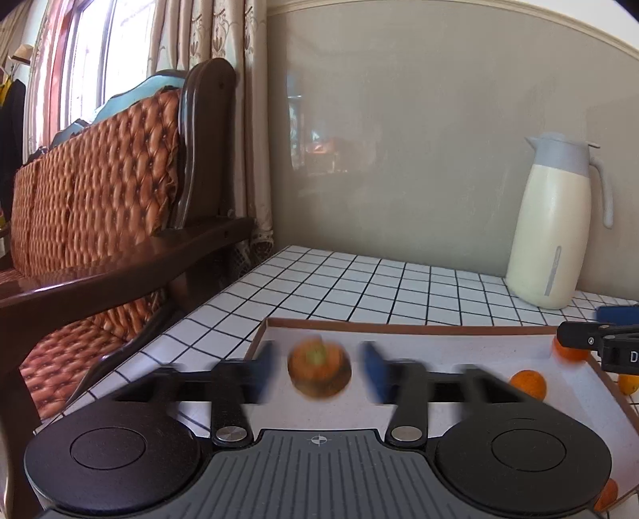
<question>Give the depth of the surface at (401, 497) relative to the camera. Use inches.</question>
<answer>1.6in</answer>
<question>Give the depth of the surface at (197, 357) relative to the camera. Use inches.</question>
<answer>11.4in</answer>
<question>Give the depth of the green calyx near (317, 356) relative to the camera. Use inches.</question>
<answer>5.4in</answer>
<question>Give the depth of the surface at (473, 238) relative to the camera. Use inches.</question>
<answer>20.5in</answer>
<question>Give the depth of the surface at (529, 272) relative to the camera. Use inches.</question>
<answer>15.0in</answer>
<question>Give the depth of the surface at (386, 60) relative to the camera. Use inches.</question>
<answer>17.9in</answer>
